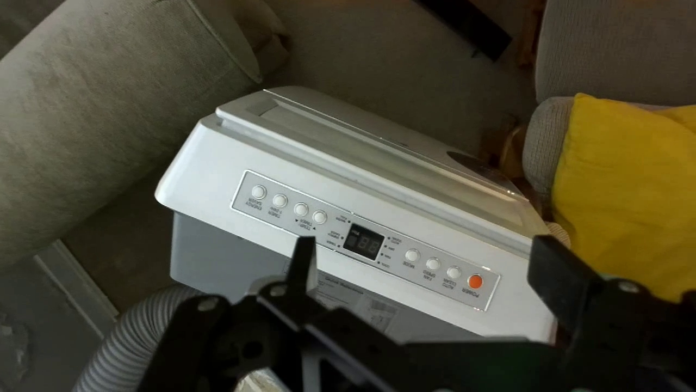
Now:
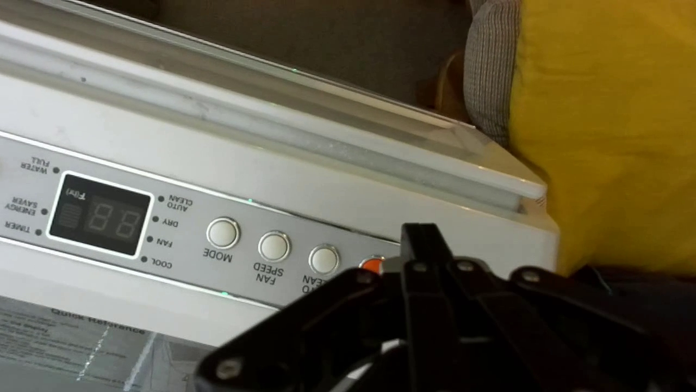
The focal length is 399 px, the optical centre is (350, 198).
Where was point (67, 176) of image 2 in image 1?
[353, 224]
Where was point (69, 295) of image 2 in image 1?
[346, 273]
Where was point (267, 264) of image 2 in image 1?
[429, 271]
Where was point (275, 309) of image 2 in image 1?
[431, 291]
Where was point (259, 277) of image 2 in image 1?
[424, 276]
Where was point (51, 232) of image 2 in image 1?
[343, 246]
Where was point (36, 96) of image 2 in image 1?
[345, 191]
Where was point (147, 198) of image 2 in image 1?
[383, 237]
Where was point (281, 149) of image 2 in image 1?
[441, 222]
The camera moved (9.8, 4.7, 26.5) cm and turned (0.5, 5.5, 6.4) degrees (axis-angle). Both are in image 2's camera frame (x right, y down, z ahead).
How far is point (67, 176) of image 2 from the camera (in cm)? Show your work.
Same point in image 1: (353, 224)
Lens distortion: small
With the camera's turn undone = (353, 224) rotated by (-0.5, -5.5, -6.4) degrees = (318, 229)
Parallax in x = 318 − 67 = 251 px
Pixels from centre = 318 − 350 = -32 px
Depth = (focal length × move right − pixels from centre × move ahead) / parallax = (399 × 9.8 − (-32) × 26.5) / 251 = (3910.2 − (-848)) / 251 = 4758.2 / 251 = 19.0 cm
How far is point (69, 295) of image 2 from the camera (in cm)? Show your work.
Same point in image 1: (346, 273)
Lens distortion: small
With the camera's turn undone = (346, 273) rotated by (-0.5, -5.5, -6.4) degrees = (316, 279)
Parallax in x = 316 − 69 = 247 px
Pixels from centre = 316 − 350 = -34 px
Depth = (focal length × move right − pixels from centre × move ahead) / parallax = (399 × 9.8 − (-34) × 26.5) / 247 = (3910.2 − (-901)) / 247 = 4811.2 / 247 = 19.5 cm
